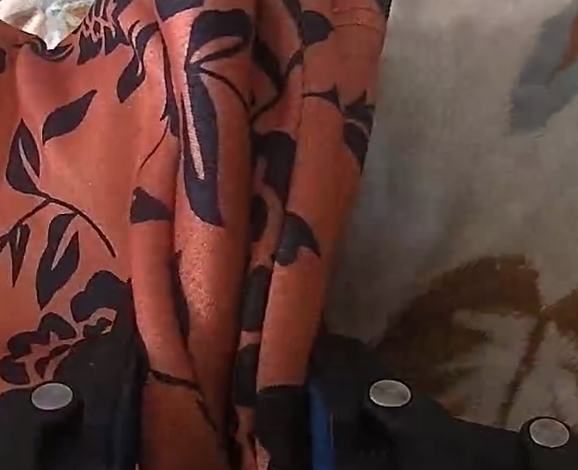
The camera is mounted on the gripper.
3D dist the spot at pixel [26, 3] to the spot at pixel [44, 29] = 4 centimeters
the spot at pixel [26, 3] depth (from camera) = 34 centimeters
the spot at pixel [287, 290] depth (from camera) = 10 centimeters
